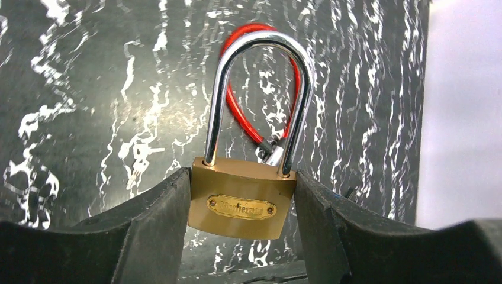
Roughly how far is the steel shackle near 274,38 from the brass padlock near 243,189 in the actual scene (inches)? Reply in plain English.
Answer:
Straight-line distance, the steel shackle near 274,38 to the brass padlock near 243,189: 2.9 inches.
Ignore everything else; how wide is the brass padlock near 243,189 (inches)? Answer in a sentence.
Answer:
The brass padlock near 243,189 is approximately 1.8 inches in width.
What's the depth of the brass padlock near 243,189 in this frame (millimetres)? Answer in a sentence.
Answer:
The camera sees the brass padlock near 243,189 at a depth of 130 millimetres.
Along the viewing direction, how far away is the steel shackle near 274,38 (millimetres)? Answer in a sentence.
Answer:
The range from the camera to the steel shackle near 274,38 is 110 millimetres.
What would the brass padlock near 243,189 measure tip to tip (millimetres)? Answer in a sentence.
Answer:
End to end, the brass padlock near 243,189 spans about 106 millimetres.
